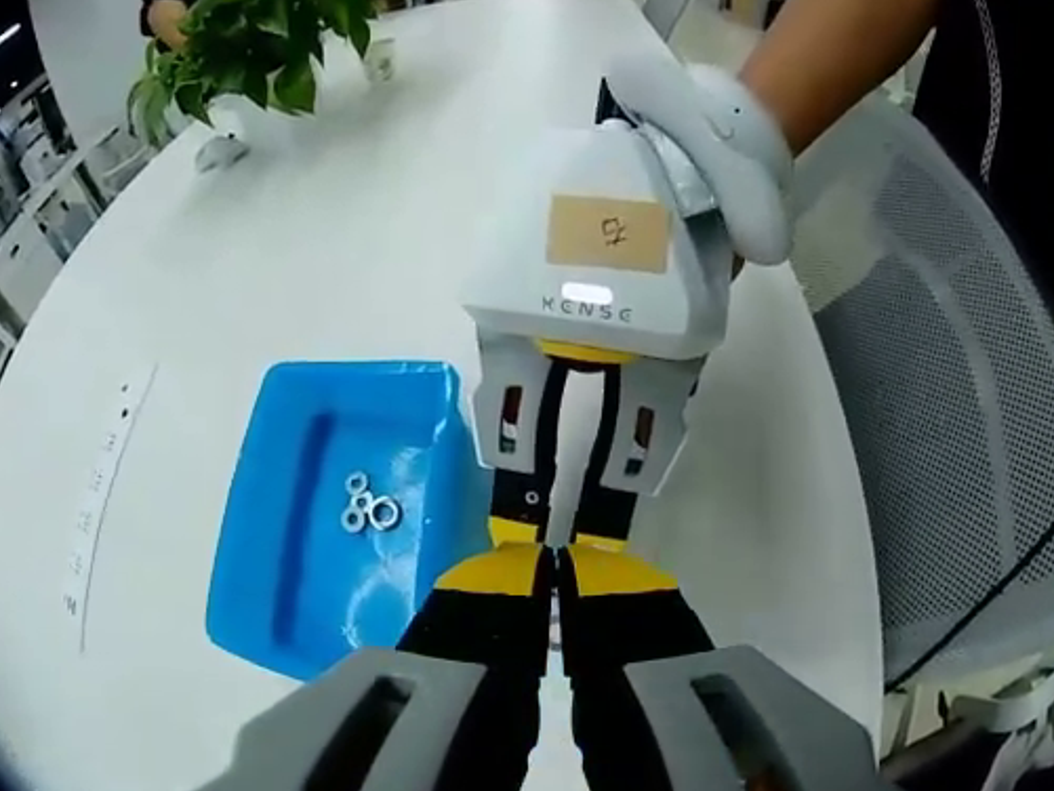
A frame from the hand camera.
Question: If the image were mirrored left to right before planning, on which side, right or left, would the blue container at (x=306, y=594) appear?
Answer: right

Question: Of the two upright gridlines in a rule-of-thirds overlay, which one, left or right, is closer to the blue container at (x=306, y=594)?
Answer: left

